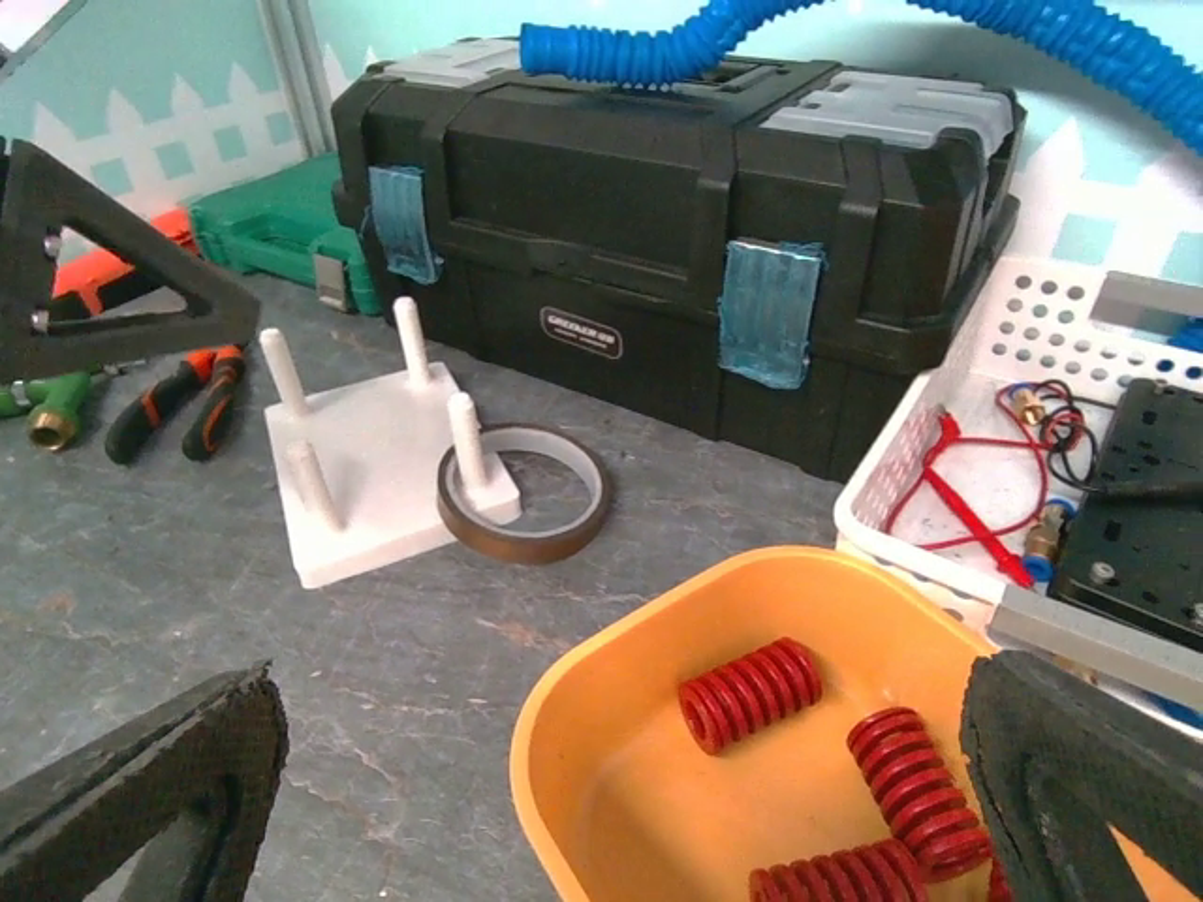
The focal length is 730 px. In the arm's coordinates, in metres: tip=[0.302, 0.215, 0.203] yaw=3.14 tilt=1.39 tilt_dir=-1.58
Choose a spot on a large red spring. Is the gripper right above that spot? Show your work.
Large red spring: at (762, 686)
Spot straight below the gripper: below the picture
Offset right in the picture ≈ 0.059 m
Offset up in the picture ≈ 0.113 m
Picture right, in the arm's axes = (cos(yaw), sin(yaw)) = (cos(3.14), sin(3.14)) = (-1.000, 0.002)
Picture up, in the arm's axes = (-sin(yaw), cos(yaw)) = (-0.002, -1.000)
Move = offset right * picture right + offset up * picture up = 0.059 * (-1.000, 0.002) + 0.113 * (-0.002, -1.000) = (-0.059, -0.113) m
New position = tip + move = (0.302, 0.215) + (-0.059, -0.113) = (0.243, 0.102) m
Length of the move = sqrt((-0.059)^2 + (-0.113)^2) = 0.127 m
Lined up (within 0.02 m)? 0.127 >= 0.02, so no
